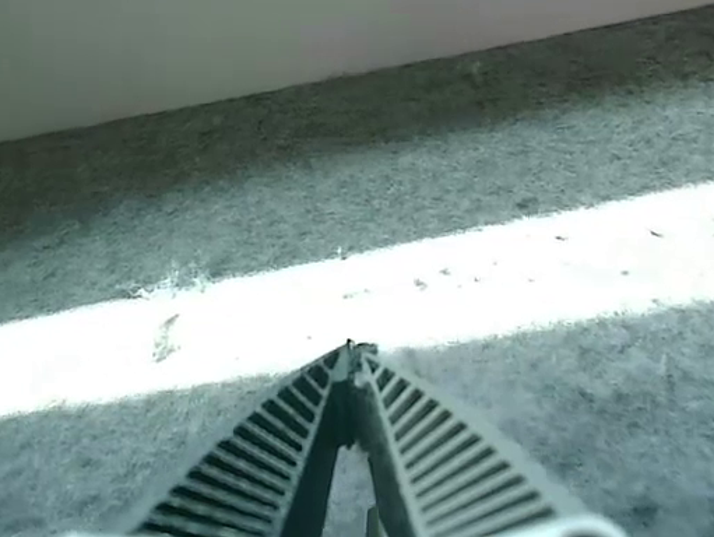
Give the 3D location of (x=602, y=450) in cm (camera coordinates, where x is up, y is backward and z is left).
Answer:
(-6.4, -21.7, -8.6)

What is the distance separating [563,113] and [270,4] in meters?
0.20

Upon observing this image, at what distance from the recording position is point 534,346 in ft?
0.83

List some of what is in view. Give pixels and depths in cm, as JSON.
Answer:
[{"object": "pale wall", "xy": [363, 9], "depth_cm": 41.9}]

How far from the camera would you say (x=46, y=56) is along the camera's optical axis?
417 mm

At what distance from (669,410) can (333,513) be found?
0.412ft

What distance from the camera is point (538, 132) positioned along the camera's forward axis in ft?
1.19

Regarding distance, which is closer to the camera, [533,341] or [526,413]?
[526,413]

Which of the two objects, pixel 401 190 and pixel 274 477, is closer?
pixel 274 477

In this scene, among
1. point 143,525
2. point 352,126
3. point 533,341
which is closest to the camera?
point 143,525

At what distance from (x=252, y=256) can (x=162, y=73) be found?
0.605ft

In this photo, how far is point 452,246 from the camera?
30.3 cm

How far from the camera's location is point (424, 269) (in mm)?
295

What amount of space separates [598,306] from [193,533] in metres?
0.22

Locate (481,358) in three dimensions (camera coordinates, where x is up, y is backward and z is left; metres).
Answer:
(-0.036, -0.253, -0.050)

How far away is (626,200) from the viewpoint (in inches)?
12.09

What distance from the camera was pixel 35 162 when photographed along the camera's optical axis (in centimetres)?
42.2

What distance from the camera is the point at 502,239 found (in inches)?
11.87
